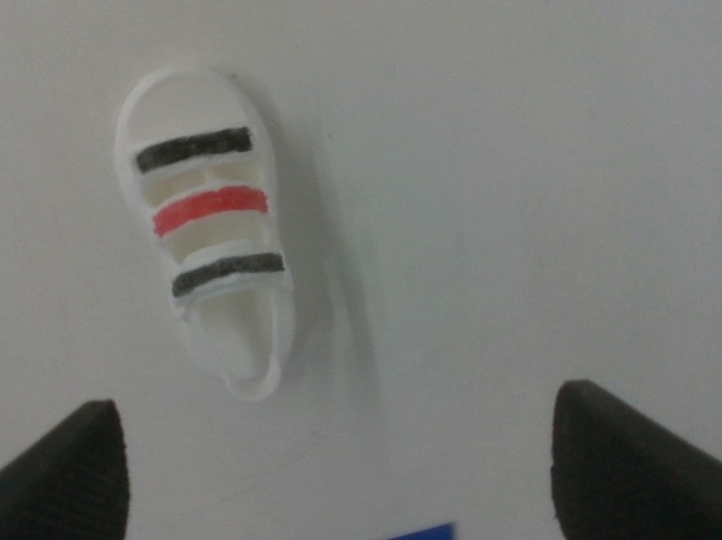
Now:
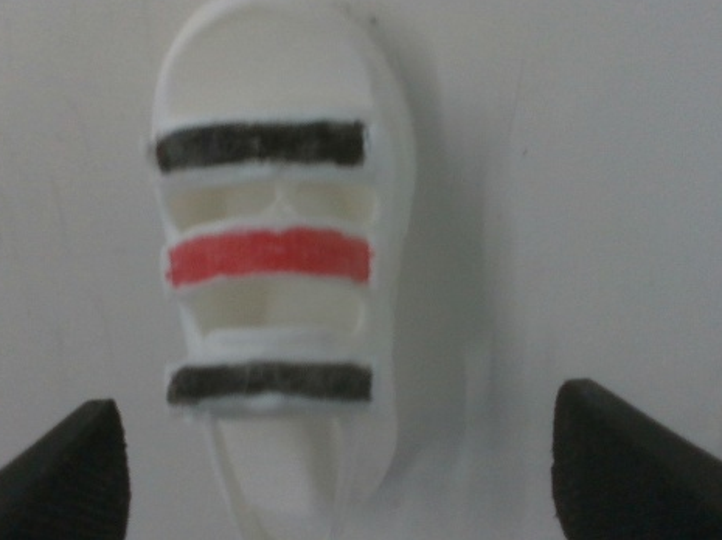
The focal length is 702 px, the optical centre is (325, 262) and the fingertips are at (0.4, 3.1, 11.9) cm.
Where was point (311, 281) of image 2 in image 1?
[239, 214]
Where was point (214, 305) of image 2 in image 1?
[187, 240]
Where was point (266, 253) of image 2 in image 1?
[213, 203]
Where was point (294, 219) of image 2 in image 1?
[222, 183]
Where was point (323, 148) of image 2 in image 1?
[230, 143]
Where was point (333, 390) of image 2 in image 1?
[264, 267]
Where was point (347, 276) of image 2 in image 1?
[256, 210]
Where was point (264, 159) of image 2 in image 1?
[200, 154]
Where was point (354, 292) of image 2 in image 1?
[261, 219]
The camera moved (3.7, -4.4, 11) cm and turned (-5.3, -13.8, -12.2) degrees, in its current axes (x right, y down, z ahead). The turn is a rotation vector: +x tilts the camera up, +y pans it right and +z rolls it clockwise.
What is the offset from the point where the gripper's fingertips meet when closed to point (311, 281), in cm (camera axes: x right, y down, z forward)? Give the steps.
In image 1: (239, 214)
Lens distortion: small
With the camera's turn undone = (239, 214) rotated by (5.3, 13.8, 12.2) degrees = (427, 149)
Disparity in y = 149 - 281 = -132 px
Pixels from centre = 149 - 262 = -113 px
Depth = (focal length × move down - pixels from centre × move ahead) / disparity = (702 × (-4.4) - (-113) × 11) / (-132) = (-3088.8 - (-1243)) / (-132) = -1845.8 / (-132) = 14.0 cm
Right of the camera = (x - centre x) × depth / focal length = (311 - 325) × 14.0 / 702 = -0.3 cm
Down from the camera = (y - centre y) × depth / focal length = (281 - 262) × 14.0 / 702 = 0.4 cm
From the fingertips = (right, down, depth) - fingertips = (-0.3, 0.4, 14.0) - (0.4, 3.1, 11.9) = (-0.7, -2.7, 2.1) cm
If I closed now, would that point be between the fingertips? no
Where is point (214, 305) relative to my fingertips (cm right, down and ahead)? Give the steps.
In image 1: (187, 240)
Lens distortion: small
With the camera's turn undone = (187, 240) rotated by (5.3, 13.8, 12.2) degrees = (371, 165)
Disparity in x = 371 - 214 = 157 px
Pixels from centre = 371 - 325 = 46 px
Depth = (focal length × move right - pixels from centre × move ahead) / disparity = (702 × 3.7 - 46 × 11) / 157 = (2597.4 - 506) / 157 = 2091.4 / 157 = 13.3 cm
Right of the camera = (x - centre x) × depth / focal length = (214 - 325) × 13.3 / 702 = -2.1 cm
Down from the camera = (y - centre y) × depth / focal length = (305 - 262) × 13.3 / 702 = 0.8 cm
From the fingertips = (right, down, depth) - fingertips = (-2.1, 0.8, 13.3) - (0.4, 3.1, 11.9) = (-2.5, -2.3, 1.4) cm
If I closed now, would that point be between the fingertips? no
